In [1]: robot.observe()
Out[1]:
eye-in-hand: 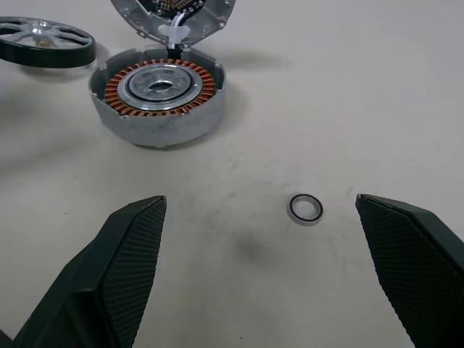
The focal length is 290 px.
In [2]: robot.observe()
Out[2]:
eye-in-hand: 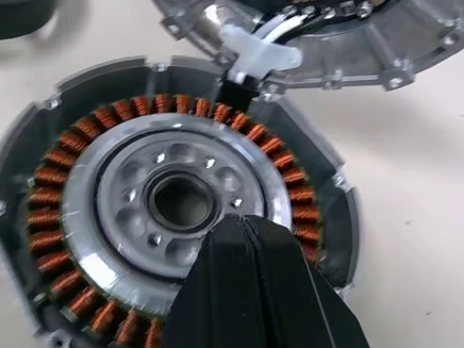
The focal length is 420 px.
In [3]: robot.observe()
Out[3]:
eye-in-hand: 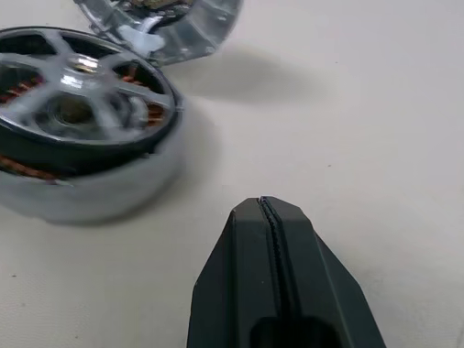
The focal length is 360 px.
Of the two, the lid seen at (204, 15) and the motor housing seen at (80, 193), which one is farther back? the lid
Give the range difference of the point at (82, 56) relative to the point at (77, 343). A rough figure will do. 4 centimeters
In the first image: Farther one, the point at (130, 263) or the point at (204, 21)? the point at (204, 21)
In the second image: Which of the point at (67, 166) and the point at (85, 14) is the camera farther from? the point at (85, 14)
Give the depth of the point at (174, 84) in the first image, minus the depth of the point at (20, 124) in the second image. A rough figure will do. 10 centimeters
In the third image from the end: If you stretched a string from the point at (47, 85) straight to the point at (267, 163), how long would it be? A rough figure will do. 20 centimeters
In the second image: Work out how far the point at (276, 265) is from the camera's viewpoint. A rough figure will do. 7 centimeters
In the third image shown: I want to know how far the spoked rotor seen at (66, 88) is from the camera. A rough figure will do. 14 centimeters
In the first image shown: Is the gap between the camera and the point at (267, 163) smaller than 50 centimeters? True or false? true
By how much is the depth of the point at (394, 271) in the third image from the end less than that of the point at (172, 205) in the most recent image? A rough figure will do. 7 centimeters
